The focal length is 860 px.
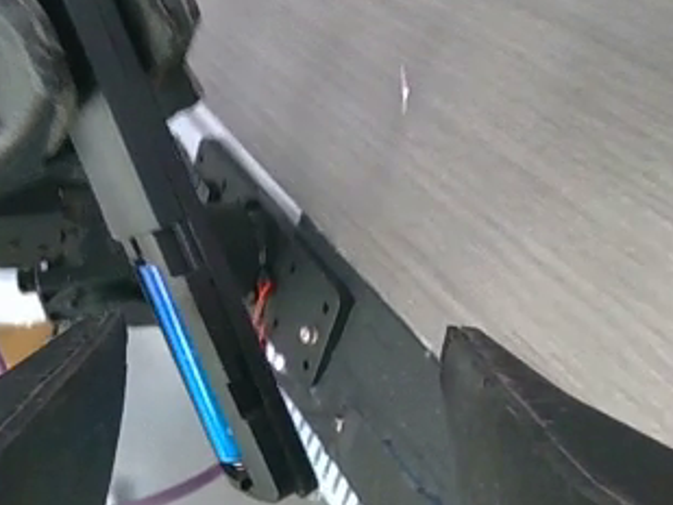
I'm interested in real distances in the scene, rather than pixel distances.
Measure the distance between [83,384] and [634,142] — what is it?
0.821 ft

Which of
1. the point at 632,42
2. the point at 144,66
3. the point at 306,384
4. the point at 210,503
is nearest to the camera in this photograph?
the point at 144,66

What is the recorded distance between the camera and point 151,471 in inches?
27.81

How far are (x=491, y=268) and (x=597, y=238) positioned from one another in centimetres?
5.9

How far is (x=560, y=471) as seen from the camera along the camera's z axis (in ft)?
0.272

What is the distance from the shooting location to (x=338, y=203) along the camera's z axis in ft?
1.550

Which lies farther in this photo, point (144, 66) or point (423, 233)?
point (423, 233)

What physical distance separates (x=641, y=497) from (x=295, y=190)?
443 millimetres

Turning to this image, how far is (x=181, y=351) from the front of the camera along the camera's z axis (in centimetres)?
16.6

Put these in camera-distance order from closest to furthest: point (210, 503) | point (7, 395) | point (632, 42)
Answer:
point (7, 395), point (632, 42), point (210, 503)

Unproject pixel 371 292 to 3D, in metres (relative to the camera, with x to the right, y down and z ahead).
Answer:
(0.018, 0.021, 0.449)

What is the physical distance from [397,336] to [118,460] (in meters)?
0.435

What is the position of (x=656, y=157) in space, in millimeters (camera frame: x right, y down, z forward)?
(114, -34, 307)

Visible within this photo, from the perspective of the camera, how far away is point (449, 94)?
39.5cm

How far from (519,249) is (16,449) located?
297 millimetres

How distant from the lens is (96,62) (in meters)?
0.139

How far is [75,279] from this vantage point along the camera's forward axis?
0.422m

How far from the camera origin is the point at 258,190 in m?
0.534

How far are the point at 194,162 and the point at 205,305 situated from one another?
0.474m

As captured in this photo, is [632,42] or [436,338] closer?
[632,42]

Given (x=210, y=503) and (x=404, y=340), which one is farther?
(x=210, y=503)

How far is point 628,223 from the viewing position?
31.8cm

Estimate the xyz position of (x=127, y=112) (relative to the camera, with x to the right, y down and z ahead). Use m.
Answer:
(-0.035, -0.024, 0.141)
